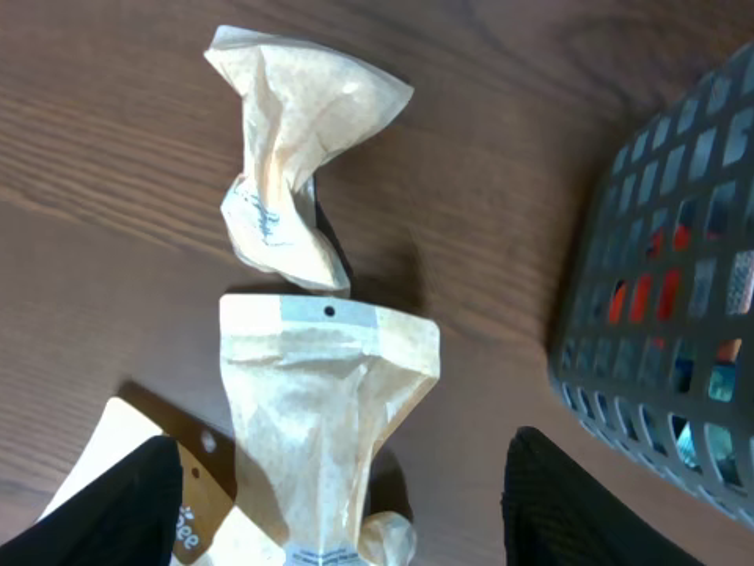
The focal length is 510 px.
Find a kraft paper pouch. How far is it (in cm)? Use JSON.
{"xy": [319, 99], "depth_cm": 34.6}
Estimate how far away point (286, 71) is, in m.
0.344
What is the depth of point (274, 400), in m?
0.345
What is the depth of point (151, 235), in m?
0.377
